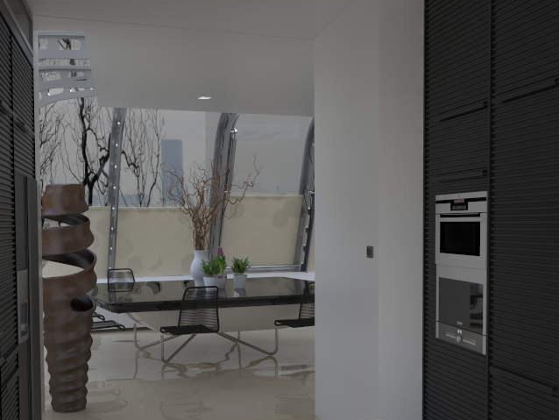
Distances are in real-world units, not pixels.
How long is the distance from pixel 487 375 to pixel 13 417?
2443 mm

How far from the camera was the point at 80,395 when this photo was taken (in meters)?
6.07

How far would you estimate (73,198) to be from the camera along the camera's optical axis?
238 inches

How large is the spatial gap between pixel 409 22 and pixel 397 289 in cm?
156

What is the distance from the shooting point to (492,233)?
3.88m

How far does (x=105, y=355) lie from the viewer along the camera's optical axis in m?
8.68

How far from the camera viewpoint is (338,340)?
17.8 ft

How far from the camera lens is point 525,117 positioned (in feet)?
11.9

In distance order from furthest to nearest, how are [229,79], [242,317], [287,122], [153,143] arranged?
[287,122] > [153,143] > [242,317] > [229,79]

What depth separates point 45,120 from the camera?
1010 cm

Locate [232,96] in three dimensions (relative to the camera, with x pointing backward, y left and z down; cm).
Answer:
(-871, 53, -125)

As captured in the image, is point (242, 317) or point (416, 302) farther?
point (242, 317)

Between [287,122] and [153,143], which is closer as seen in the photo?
[153,143]

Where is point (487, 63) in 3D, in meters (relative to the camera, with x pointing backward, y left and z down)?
(-3.96, -1.01, -0.71)

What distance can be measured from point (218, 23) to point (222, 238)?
21.0ft

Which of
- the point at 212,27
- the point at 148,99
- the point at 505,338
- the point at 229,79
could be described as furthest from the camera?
the point at 148,99

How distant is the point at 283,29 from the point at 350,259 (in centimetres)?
179

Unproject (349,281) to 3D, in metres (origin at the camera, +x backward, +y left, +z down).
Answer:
(-5.18, -0.46, 0.48)

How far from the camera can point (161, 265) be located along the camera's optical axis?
11.3 metres

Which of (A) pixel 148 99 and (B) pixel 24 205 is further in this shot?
(A) pixel 148 99

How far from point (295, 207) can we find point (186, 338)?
9.83ft

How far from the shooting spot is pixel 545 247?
11.3 feet

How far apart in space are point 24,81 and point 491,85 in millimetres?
2725
